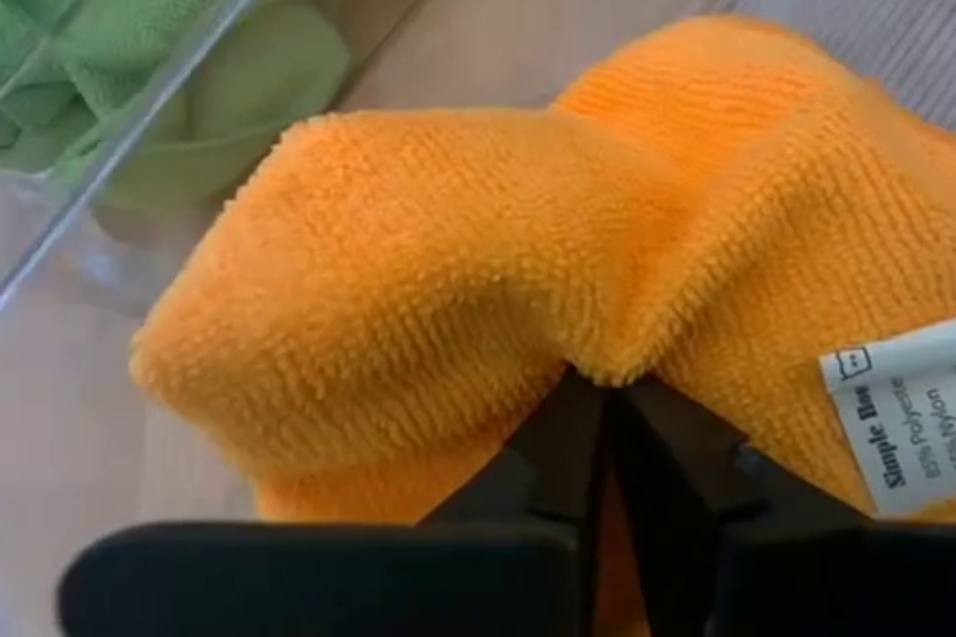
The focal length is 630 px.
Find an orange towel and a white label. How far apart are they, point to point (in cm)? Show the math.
Orange towel: pixel (597, 350), depth: about 9.5 cm
White label: pixel (916, 414), depth: about 9.4 cm
Gap across the image: about 4.9 cm
Depth gap = 9.5 - 9.4 = 0.1 cm
Distance = sqrt(gap across the image^2 + depth gap^2) = sqrt(4.9^2 + 0.1^2) = 4.9 cm
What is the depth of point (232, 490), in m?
0.194
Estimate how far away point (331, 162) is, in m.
0.098
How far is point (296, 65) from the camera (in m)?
0.216
